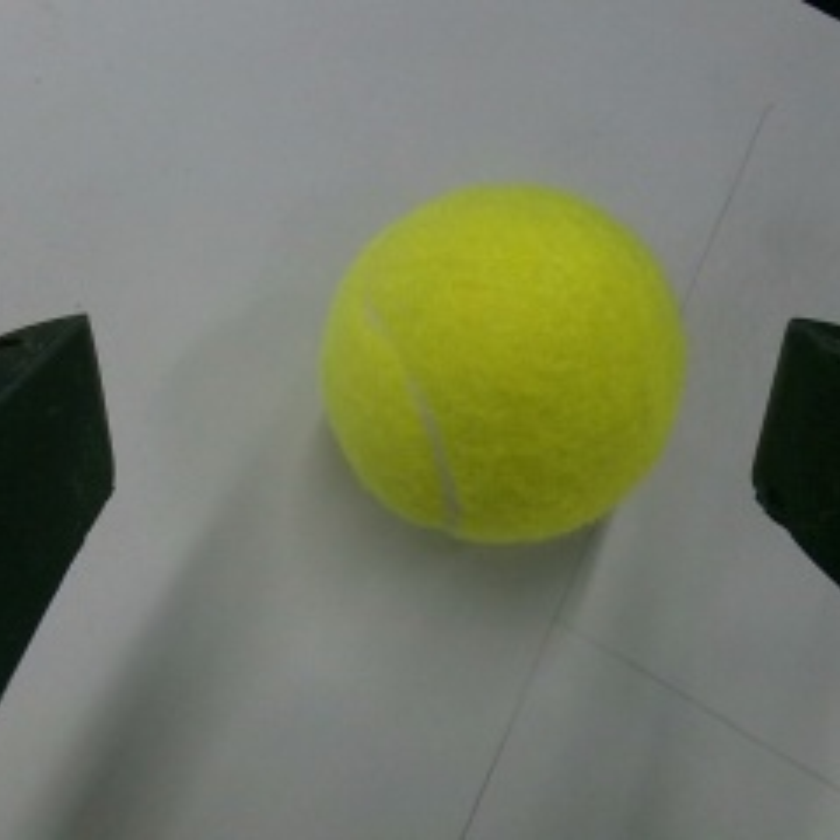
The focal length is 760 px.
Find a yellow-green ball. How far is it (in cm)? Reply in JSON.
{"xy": [505, 365], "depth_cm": 11.4}
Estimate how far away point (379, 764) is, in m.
0.144
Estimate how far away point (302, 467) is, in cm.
16.5
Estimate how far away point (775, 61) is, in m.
0.258
